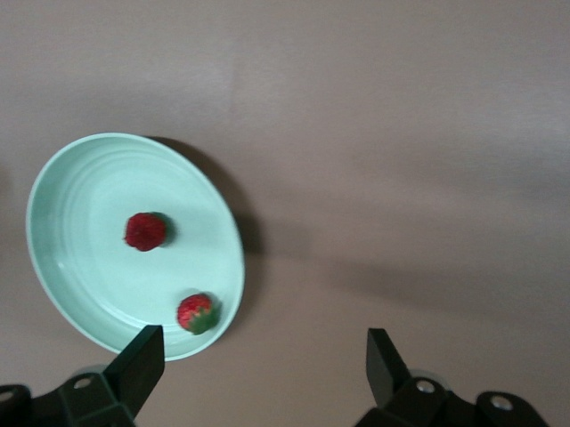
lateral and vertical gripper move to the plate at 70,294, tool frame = 19.2 centimeters to the left, then 2.3 centimeters down
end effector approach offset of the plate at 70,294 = 15.3 centimeters
